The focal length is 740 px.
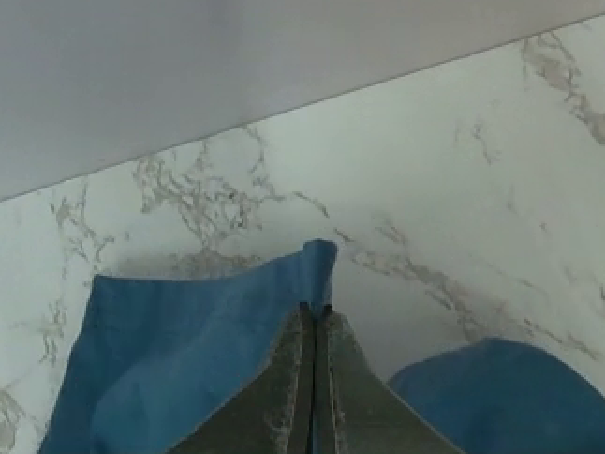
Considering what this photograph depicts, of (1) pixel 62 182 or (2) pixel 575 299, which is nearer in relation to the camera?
(2) pixel 575 299

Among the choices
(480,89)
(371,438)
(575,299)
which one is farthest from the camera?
(480,89)

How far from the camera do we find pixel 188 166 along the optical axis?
303 mm

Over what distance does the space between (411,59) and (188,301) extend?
13.1cm

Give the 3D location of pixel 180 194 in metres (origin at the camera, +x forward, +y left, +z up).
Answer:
(0.300, 0.049, 0.013)

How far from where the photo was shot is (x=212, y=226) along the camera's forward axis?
0.296m

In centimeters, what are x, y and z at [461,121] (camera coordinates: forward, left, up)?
(29.9, -6.6, 4.4)

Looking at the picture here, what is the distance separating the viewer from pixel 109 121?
0.886ft

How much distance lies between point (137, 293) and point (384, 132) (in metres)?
0.118

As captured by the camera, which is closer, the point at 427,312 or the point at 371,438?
the point at 371,438

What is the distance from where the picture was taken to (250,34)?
0.797 feet

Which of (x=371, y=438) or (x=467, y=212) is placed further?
(x=467, y=212)

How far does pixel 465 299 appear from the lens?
0.281 metres

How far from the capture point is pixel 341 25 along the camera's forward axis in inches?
10.02

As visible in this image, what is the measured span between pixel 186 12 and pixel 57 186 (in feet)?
0.386

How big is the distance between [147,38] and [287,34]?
49mm

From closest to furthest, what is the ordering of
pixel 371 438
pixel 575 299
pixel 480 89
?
pixel 371 438 < pixel 575 299 < pixel 480 89

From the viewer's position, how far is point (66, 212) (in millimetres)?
302

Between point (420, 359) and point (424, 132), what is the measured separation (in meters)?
0.092

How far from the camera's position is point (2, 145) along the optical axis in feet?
0.865

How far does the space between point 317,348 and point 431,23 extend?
0.183 metres

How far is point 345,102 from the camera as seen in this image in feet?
1.002

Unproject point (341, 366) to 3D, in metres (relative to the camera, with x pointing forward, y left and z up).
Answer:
(0.111, -0.006, -0.021)
